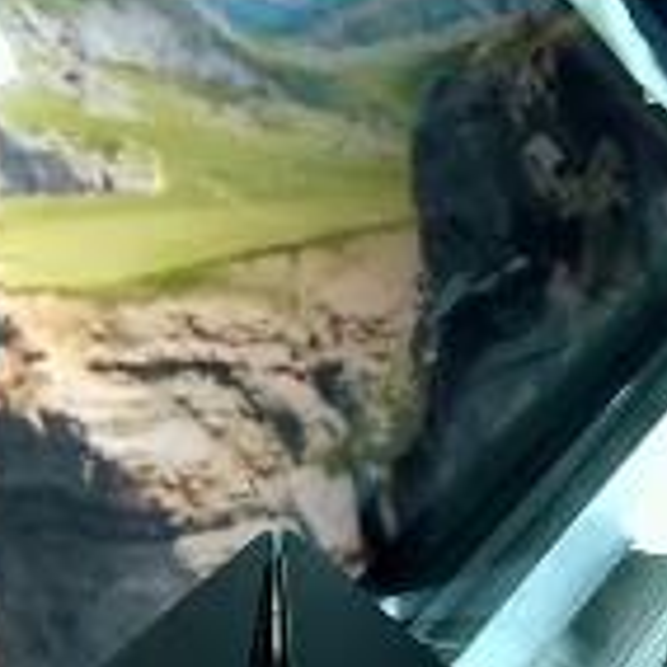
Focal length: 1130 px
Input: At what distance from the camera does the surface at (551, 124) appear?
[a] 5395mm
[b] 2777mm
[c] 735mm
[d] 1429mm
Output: [c]
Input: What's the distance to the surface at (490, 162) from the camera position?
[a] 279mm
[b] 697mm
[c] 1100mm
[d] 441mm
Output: [b]
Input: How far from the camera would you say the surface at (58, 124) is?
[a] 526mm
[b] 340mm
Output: [a]
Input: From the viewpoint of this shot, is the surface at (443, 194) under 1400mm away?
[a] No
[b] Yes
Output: [b]
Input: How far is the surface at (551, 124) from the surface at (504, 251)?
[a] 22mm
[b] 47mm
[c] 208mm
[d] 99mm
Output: [d]
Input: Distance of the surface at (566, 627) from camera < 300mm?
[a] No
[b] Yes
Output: [a]
